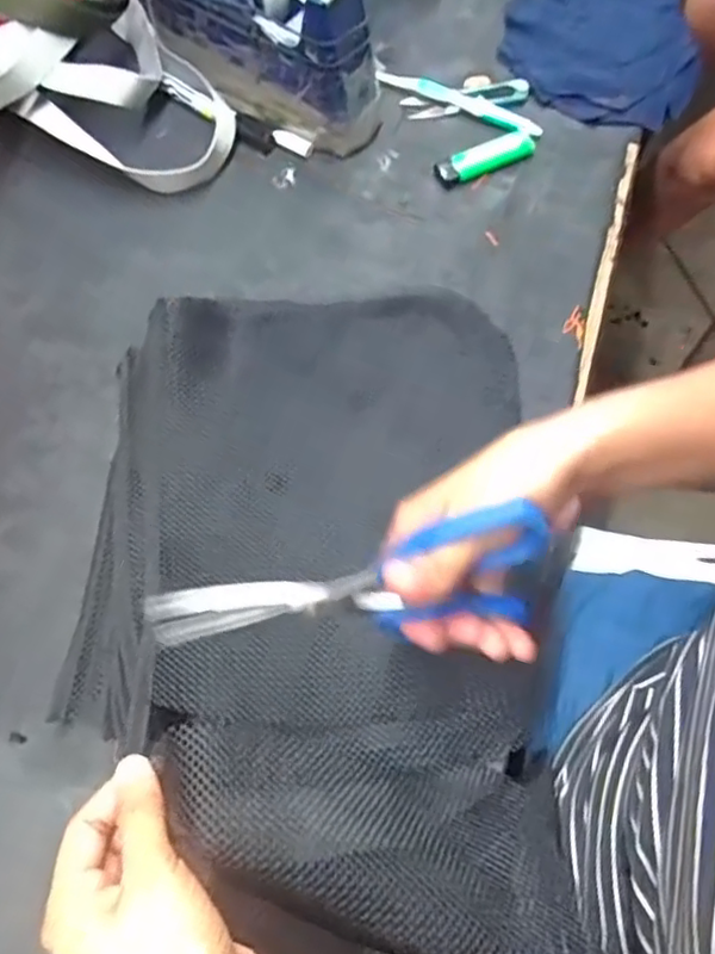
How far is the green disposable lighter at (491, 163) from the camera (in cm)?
57.4
